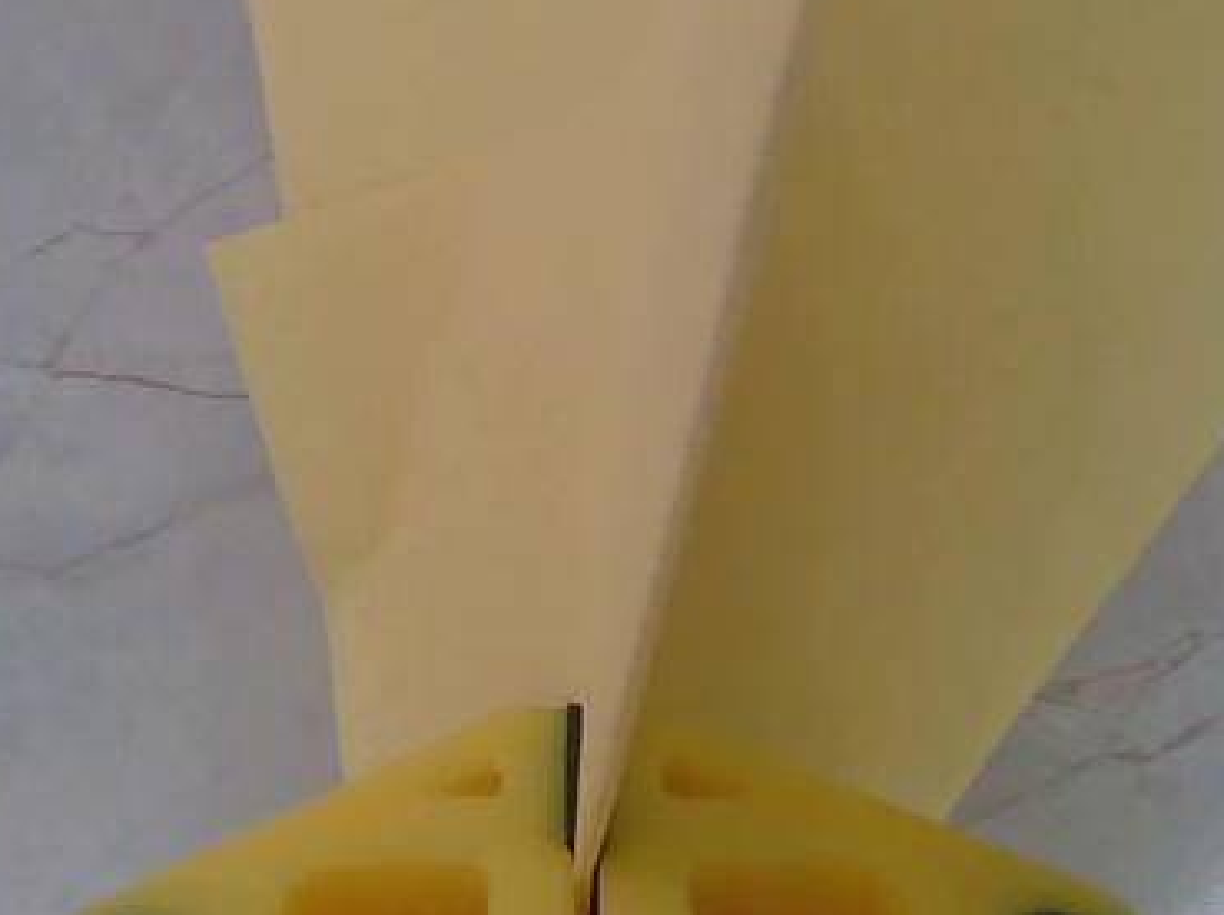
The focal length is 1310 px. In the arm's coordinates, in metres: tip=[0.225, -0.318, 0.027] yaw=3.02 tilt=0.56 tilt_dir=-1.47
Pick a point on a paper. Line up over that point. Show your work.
Paper: at (907, 170)
Where the gripper would land: (601, 751)
Error right in the picture ≈ 0.024 m
Error up in the picture ≈ 0.044 m
Picture right, in the arm's axes = (cos(yaw), sin(yaw)) = (cos(3.02), sin(3.02)) = (-0.993, 0.121)
Picture up, in the arm's axes = (-sin(yaw), cos(yaw)) = (-0.121, -0.993)
Move = error right × picture right + error up × picture up = 0.024 × (-0.993, 0.121) + 0.044 × (-0.121, -0.993) = (-0.029, -0.041) m
Goal = tip + move = (0.225, -0.318) + (-0.029, -0.041) = (0.196, -0.359) m
Length of the move = √((-0.029)² + (-0.041)²) = 0.050 m
Already lined up (within 0.02 m)? 0.050 ≥ 0.02, so no
